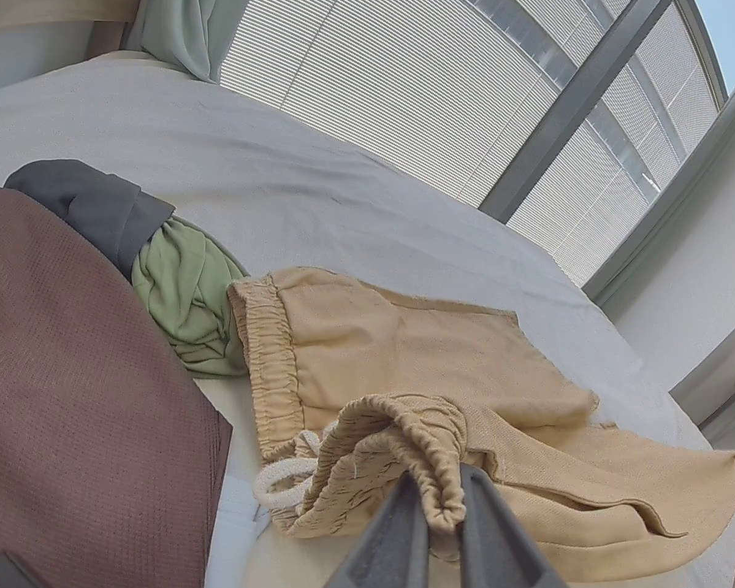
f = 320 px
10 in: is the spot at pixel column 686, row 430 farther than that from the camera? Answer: Yes
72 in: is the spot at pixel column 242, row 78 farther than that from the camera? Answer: No
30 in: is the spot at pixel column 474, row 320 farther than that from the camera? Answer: No
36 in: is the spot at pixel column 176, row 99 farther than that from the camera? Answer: No
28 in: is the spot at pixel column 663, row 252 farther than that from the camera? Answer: Yes
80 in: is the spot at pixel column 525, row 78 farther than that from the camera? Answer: No
